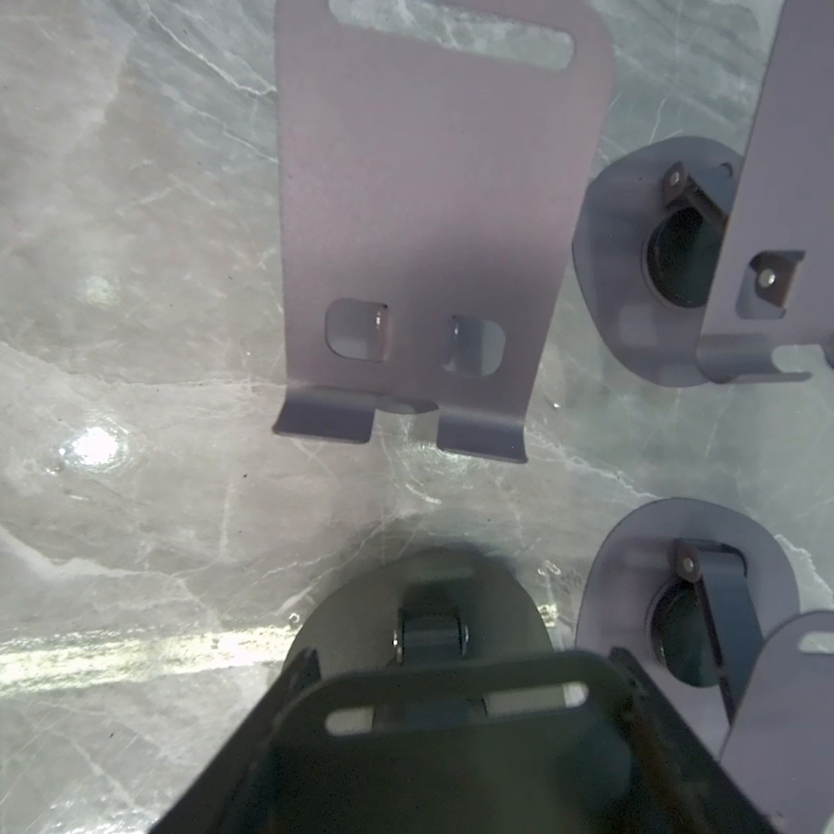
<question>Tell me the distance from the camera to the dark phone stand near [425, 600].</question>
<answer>Maybe 15.1 cm.</answer>
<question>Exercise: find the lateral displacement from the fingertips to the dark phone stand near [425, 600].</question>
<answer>Estimate: 1.3 cm to the left.</answer>
